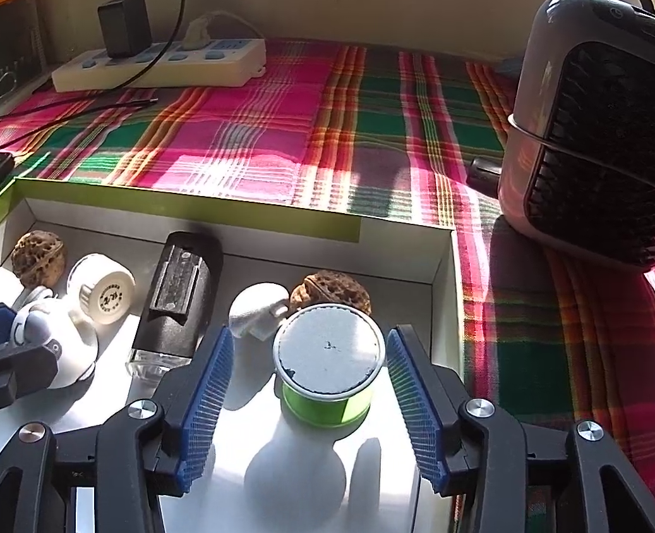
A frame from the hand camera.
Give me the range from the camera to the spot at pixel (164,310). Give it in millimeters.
134
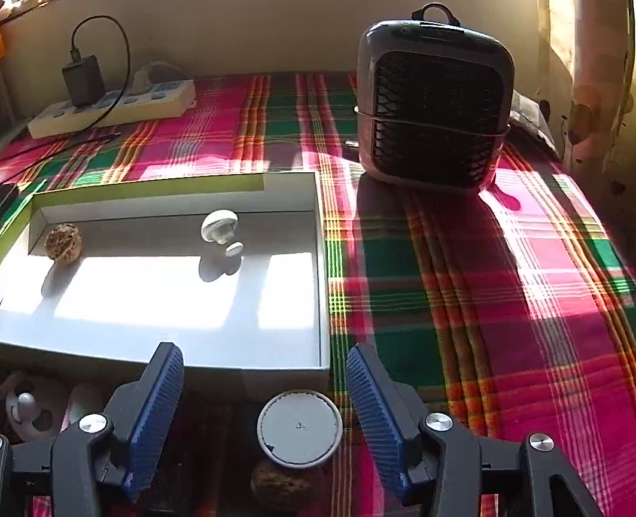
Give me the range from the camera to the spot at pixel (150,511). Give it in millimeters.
113
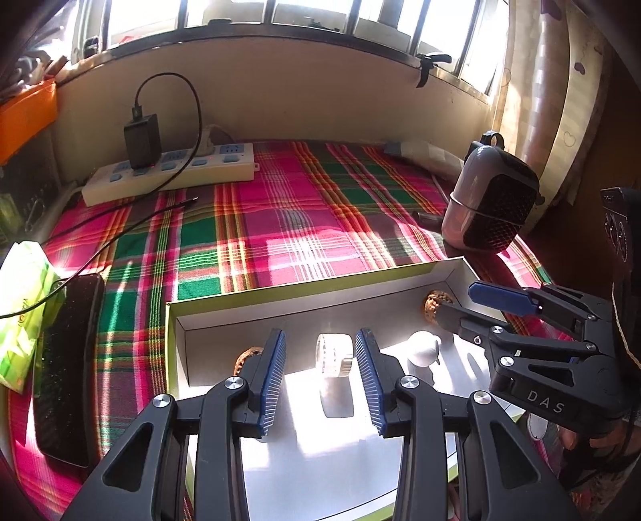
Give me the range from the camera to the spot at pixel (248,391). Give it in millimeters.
76
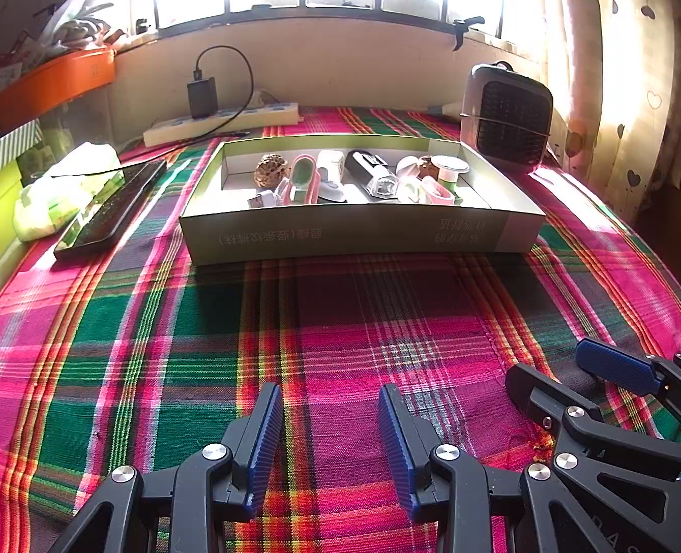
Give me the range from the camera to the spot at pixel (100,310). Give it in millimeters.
154
